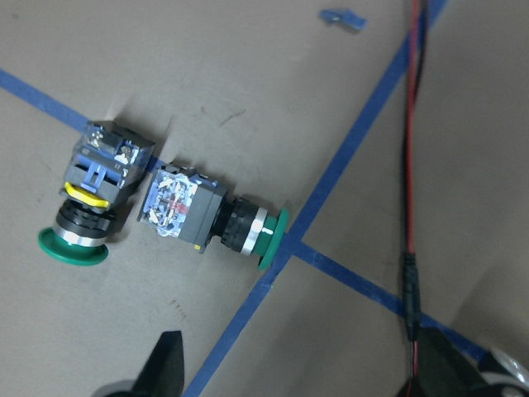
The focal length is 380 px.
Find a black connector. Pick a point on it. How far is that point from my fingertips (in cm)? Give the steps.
Where the fingertips would meet: pixel (296, 337), depth: about 16.0 cm
Black connector: pixel (410, 273), depth: about 24.4 cm
Forward = object depth - fingertip depth = 24.4 - 16.0 = 8.4 cm
Right of the fingertips: about 7.9 cm
Down from the fingertips: about -1.1 cm
Straight-line distance = sqrt(forward^2 + right^2 + down^2) = sqrt(8.4^2 + 7.9^2 + (-1.1)^2) = 11.6 cm
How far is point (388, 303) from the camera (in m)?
0.254
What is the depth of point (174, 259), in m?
0.246
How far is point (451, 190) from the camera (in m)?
0.240
